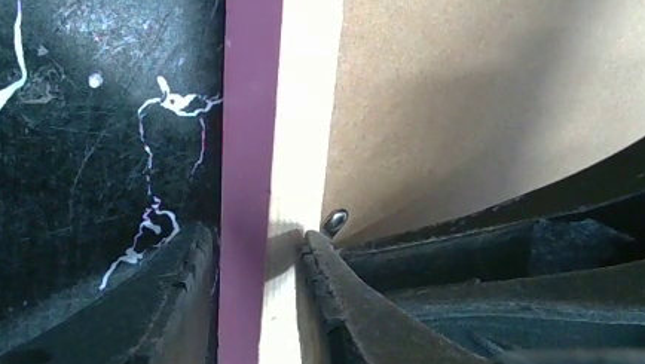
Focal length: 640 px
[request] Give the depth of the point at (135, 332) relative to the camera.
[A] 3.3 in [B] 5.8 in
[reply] A
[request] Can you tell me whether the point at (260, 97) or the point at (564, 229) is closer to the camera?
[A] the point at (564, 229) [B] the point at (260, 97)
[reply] B
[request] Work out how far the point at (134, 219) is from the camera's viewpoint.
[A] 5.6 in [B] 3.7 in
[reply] A
